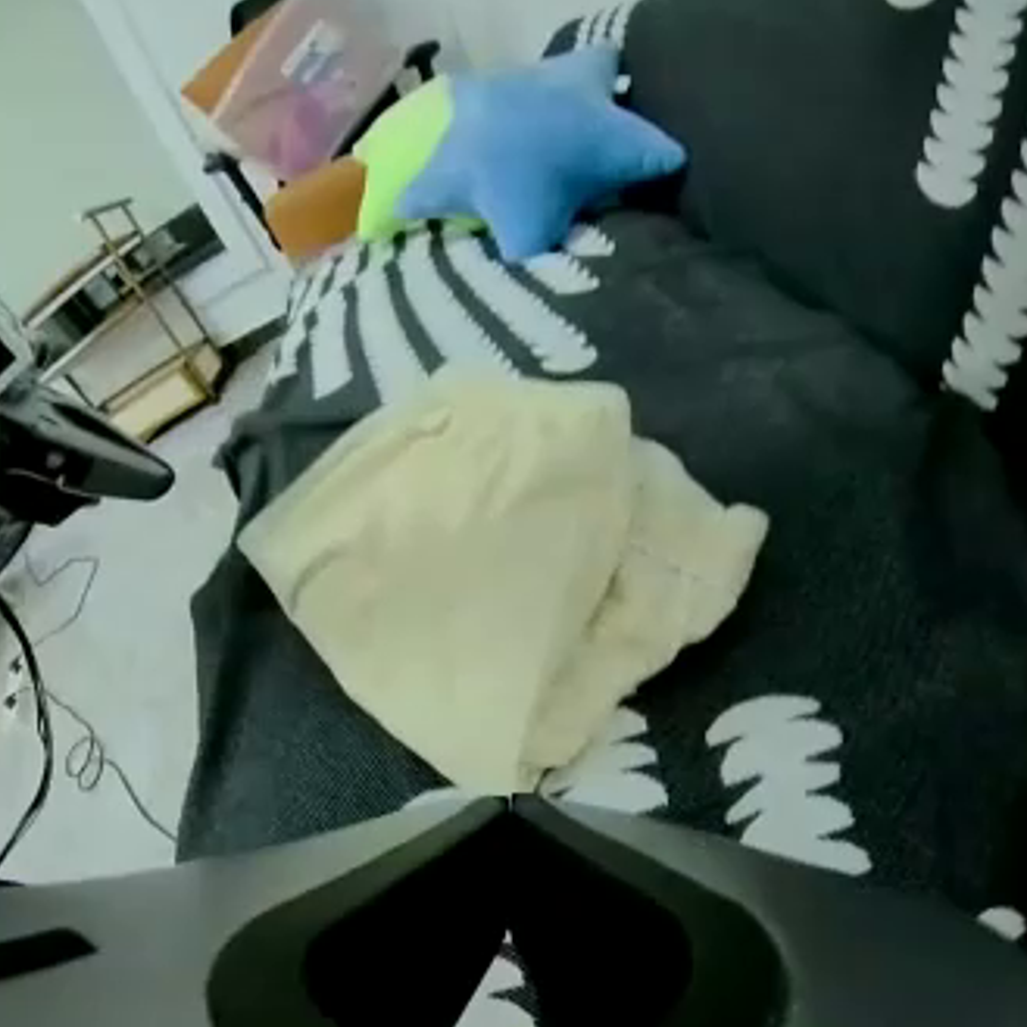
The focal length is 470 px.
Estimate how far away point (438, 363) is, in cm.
39.4
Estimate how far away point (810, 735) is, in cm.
15.1
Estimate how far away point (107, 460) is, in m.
0.22
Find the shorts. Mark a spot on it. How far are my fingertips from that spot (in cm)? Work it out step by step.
Where the fingertips would meet: at (482, 791), depth ~ 10.7 cm
Shorts: at (476, 563), depth ~ 21.9 cm
Forward = object depth - fingertip depth = 21.9 - 10.7 = 11.2 cm
Right of the fingertips ~ -1.0 cm
Down from the fingertips ~ -5.6 cm
Distance = sqrt(forward**2 + right**2 + down**2) = sqrt(11.2**2 + (-1.0)**2 + (-5.6)**2) = 12.6 cm
